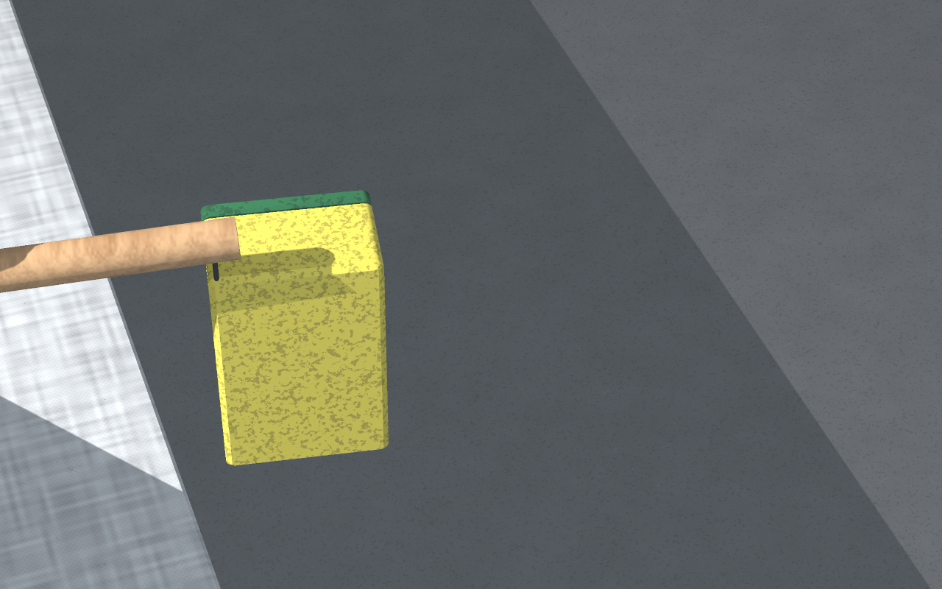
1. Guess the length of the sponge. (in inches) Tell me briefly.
It measures roughly 3.7 inches.
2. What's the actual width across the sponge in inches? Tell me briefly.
Close to 2.2 inches.
